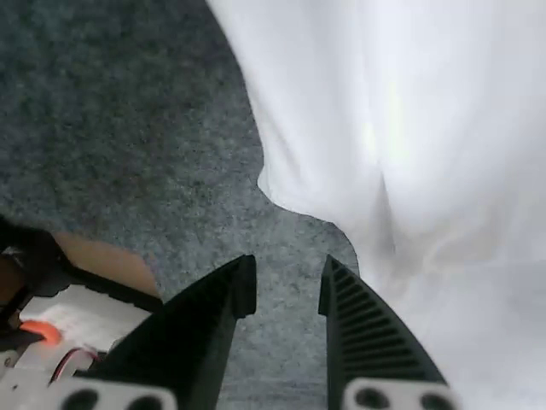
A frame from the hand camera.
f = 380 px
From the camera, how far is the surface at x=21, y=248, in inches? 8.0 inches
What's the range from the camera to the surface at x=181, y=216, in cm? 17.3 centimetres
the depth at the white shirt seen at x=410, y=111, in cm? 12.8 centimetres
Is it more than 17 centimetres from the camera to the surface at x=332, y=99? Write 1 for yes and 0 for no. 0
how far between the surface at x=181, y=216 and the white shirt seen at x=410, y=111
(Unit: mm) 105 millimetres
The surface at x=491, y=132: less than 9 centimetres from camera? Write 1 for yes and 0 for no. 0
